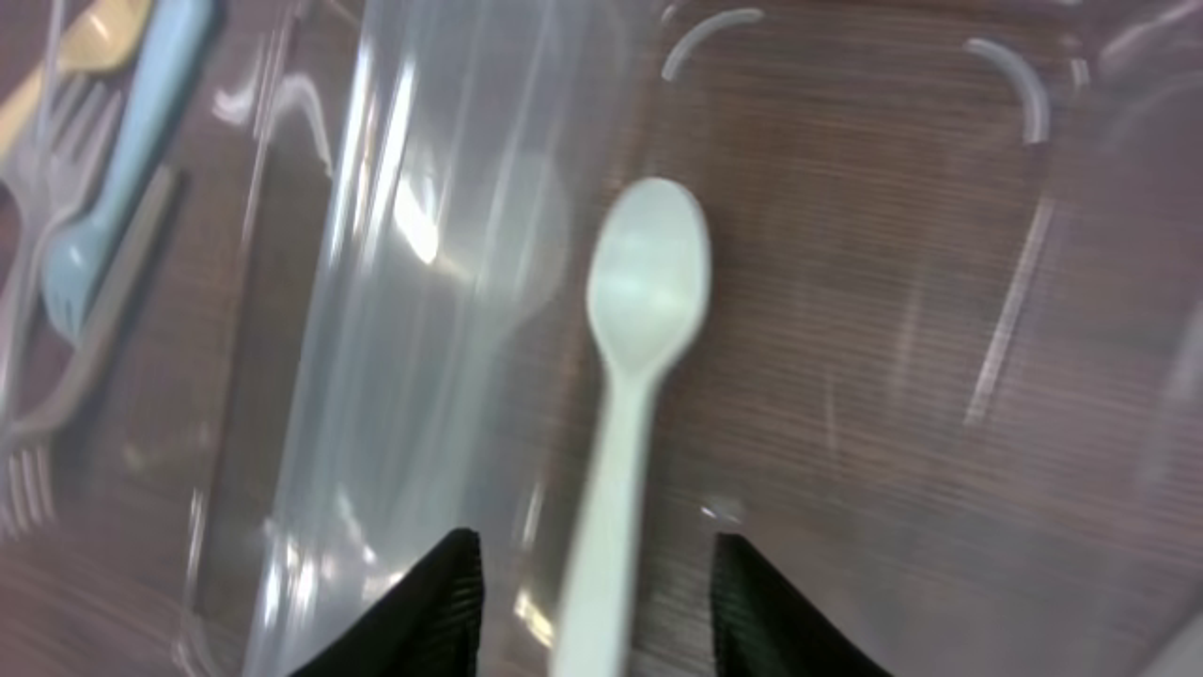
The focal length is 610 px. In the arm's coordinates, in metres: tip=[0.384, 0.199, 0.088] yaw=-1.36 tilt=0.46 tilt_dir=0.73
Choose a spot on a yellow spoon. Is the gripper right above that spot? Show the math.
Yellow spoon: at (98, 46)
Where the gripper would land: (670, 440)
Offset right in the image ≈ -0.229 m
Offset up in the image ≈ 0.143 m
Image right, in the arm's axes = (cos(yaw), sin(yaw)) = (cos(-1.36), sin(-1.36)) = (0.209, -0.978)
Image up, in the arm's axes = (-sin(yaw), cos(yaw)) = (0.978, 0.209)
Move = offset right * image right + offset up * image up = -0.229 * (0.209, -0.978) + 0.143 * (0.978, 0.209) = (0.092, 0.254) m
Goal = tip + move = (0.384, 0.199) + (0.092, 0.254) = (0.476, 0.453) m
Distance to move = sqrt(0.092^2 + 0.254^2) = 0.270 m
Lined up (within 0.02 m)? 0.270 >= 0.02, so no
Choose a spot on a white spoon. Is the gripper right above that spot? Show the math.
White spoon: at (649, 275)
Where the gripper would land: (670, 440)
Offset right in the image ≈ -0.006 m
Offset up in the image ≈ 0.049 m
Image right, in the arm's axes = (cos(yaw), sin(yaw)) = (cos(-1.36), sin(-1.36)) = (0.209, -0.978)
Image up, in the arm's axes = (-sin(yaw), cos(yaw)) = (0.978, 0.209)
Move = offset right * image right + offset up * image up = -0.006 * (0.209, -0.978) + 0.049 * (0.978, 0.209) = (0.047, 0.016) m
Goal = tip + move = (0.384, 0.199) + (0.047, 0.016) = (0.431, 0.215) m
Distance to move = sqrt(0.047^2 + 0.016^2) = 0.050 m
Lined up (within 0.02 m)? 0.050 >= 0.02, so no
